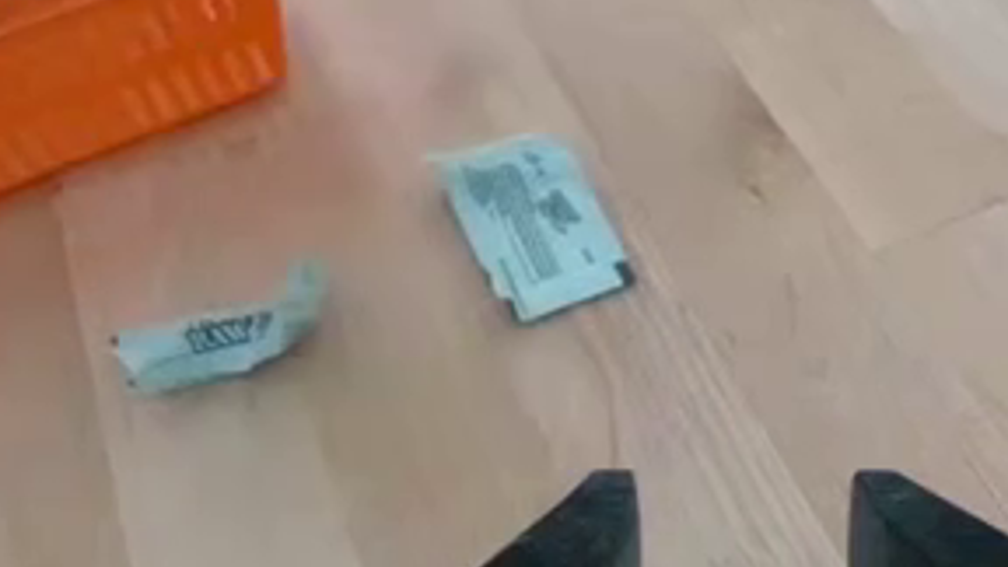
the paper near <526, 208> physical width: 1.3 in.
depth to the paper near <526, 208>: 11.6 in.
